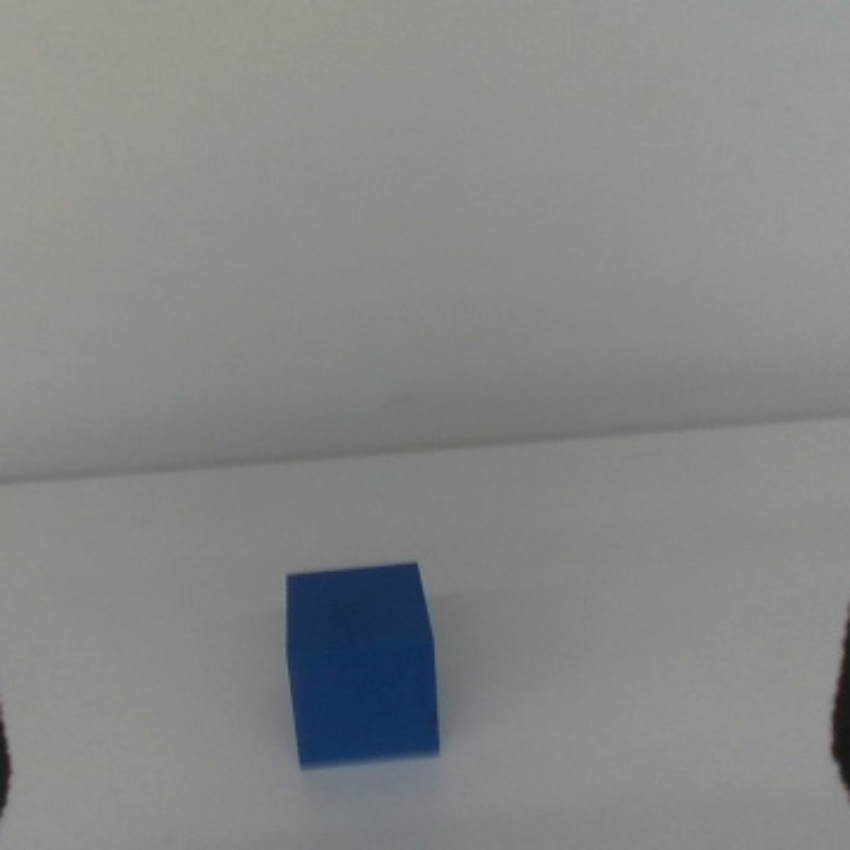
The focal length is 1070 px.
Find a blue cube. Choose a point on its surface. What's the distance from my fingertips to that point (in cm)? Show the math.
Where the fingertips would meet: pixel (410, 704), depth ≈ 11.9 cm
Blue cube: pixel (357, 610), depth ≈ 36.9 cm
Forward = object depth - fingertip depth = 36.9 - 11.9 = 25.0 cm
Right of the fingertips ≈ -1.0 cm
Down from the fingertips ≈ 3.3 cm
Distance = √(forward² + right² + down²) = √(25.0² + (-1.0)² + 3.3²) = 25.2 cm
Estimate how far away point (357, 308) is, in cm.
59.9
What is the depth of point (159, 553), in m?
0.51
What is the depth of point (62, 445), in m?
0.62
